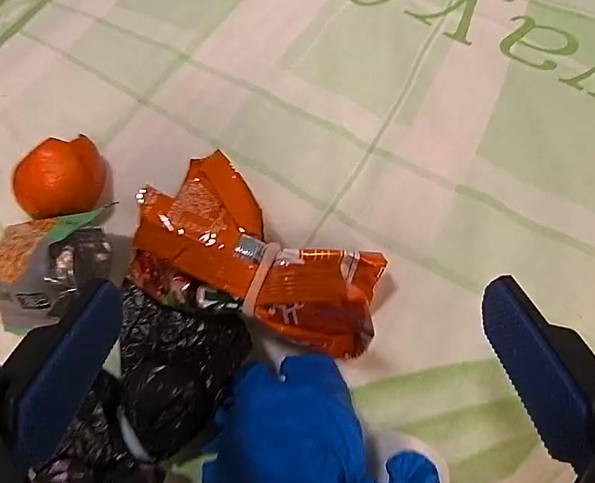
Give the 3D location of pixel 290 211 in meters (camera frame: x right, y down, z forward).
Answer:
(-0.003, -0.015, 0.227)

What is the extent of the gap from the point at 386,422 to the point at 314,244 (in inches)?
3.58

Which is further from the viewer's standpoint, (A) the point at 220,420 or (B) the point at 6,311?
(B) the point at 6,311

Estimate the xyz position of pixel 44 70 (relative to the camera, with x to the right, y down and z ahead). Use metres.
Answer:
(-0.209, -0.130, 0.305)

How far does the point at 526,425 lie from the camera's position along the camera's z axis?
16.7 cm

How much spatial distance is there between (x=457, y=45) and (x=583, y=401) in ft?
0.79

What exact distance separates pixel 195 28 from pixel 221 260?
204 mm

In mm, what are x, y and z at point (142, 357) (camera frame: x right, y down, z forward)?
(-66, 52, 183)

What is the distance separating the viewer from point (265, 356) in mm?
198

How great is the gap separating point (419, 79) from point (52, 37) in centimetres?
31.1

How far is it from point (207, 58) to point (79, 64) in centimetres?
11.3

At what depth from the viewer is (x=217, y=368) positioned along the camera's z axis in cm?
17.5

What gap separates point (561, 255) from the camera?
193mm

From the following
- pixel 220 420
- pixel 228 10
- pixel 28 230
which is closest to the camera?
pixel 220 420

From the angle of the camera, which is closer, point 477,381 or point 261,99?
point 477,381

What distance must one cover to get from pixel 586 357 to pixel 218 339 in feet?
0.46

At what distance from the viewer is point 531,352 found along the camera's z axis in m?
0.09

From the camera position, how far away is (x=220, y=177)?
21.0 cm

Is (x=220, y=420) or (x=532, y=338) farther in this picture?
(x=220, y=420)

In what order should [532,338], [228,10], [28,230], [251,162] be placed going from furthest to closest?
1. [228,10]
2. [251,162]
3. [28,230]
4. [532,338]

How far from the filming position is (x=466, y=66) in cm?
24.2

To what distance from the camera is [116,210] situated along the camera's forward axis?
24.2 centimetres

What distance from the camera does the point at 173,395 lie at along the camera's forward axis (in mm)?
169
